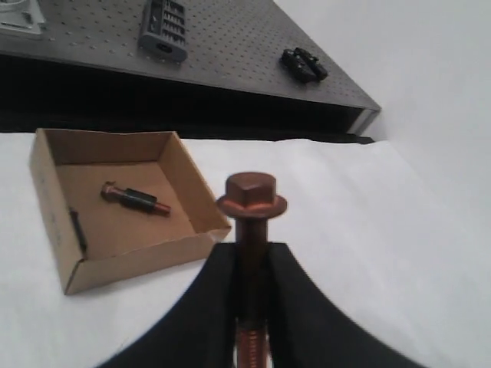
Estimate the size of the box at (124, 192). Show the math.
Real size ~ 14.9 cm
Edges: (42, 215), (198, 172)
Size in pixels = sqrt((198 - 42)**2 + (215 - 172)**2) = 162 px
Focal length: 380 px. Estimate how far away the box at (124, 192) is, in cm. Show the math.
Distance = focal length * real size / size in pixels = 380 * 14.9 / 162 = 35.0 cm
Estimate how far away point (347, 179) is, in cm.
64.9
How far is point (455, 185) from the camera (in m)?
0.774
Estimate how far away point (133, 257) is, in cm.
31.4
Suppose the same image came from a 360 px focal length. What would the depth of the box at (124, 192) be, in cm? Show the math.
Distance = focal length * real size / size in pixels = 360 * 14.9 / 162 = 33.1 cm
